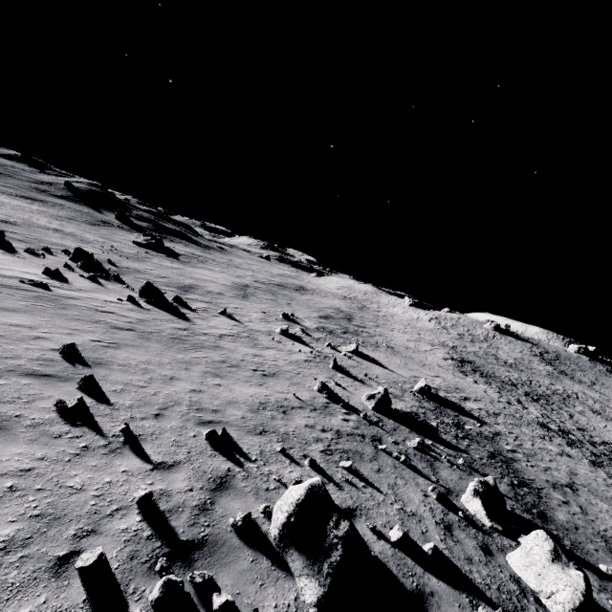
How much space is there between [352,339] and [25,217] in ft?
151

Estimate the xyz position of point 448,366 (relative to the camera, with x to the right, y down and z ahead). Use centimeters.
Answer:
(1837, 780, 3931)

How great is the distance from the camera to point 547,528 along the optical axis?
10453mm

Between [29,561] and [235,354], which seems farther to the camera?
[235,354]

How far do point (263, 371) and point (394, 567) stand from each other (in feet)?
32.9

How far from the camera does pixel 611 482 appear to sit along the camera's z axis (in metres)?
18.2

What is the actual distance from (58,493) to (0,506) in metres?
0.64

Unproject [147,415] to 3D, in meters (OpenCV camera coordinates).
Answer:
(-3.90, 2.70, 7.54)

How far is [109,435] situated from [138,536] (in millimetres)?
2582

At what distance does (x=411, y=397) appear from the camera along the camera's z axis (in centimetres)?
2072

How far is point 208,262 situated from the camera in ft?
217

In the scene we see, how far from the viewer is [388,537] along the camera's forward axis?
677 centimetres

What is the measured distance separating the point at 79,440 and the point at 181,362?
21.1 ft

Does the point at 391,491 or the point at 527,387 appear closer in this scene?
the point at 391,491

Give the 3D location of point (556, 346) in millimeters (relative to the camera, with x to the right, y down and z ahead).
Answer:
(60268, 9795, 73750)

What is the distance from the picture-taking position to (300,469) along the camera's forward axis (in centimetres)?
792

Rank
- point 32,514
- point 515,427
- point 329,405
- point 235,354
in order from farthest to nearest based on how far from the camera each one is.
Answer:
1. point 515,427
2. point 235,354
3. point 329,405
4. point 32,514

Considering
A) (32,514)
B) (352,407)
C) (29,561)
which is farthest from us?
(352,407)

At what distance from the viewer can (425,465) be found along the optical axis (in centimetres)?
1180

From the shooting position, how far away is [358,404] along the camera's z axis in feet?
52.1

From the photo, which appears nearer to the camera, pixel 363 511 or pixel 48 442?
pixel 48 442

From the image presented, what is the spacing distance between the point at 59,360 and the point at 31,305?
5876 millimetres

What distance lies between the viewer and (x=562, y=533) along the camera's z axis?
415 inches
